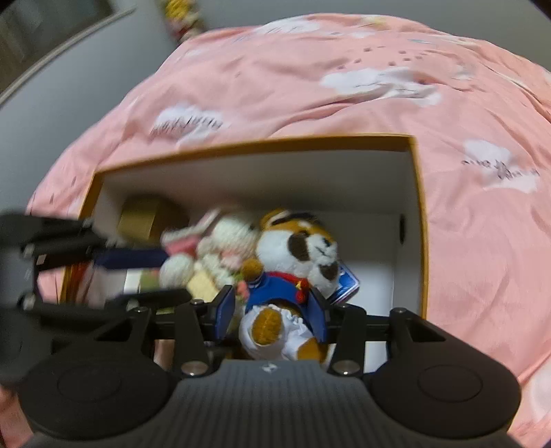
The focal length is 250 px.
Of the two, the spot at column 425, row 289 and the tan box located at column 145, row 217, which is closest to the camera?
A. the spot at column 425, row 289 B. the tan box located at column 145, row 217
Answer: A. the spot at column 425, row 289
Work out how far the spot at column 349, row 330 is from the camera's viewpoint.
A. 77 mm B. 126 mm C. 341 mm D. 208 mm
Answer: A. 77 mm
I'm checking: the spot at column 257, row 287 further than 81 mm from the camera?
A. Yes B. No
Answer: A. Yes
